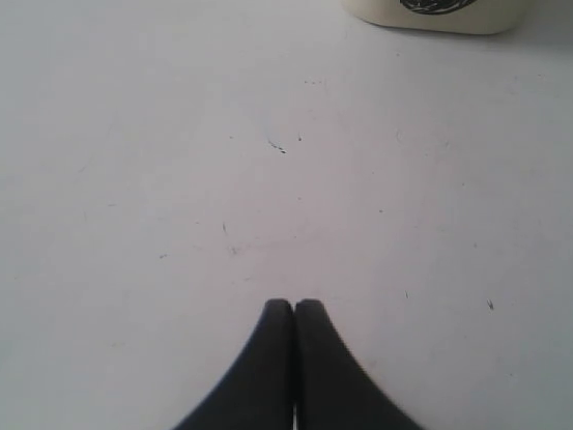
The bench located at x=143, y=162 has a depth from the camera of 12 inches.
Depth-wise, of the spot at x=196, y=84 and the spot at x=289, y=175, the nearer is the spot at x=289, y=175.
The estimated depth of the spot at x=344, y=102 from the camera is 14 inches.
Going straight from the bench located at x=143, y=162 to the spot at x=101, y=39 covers 5 inches.
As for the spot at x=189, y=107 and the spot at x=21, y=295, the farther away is the spot at x=189, y=107.
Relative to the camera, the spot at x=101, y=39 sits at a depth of 15 inches.
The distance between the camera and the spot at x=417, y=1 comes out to 15 inches.
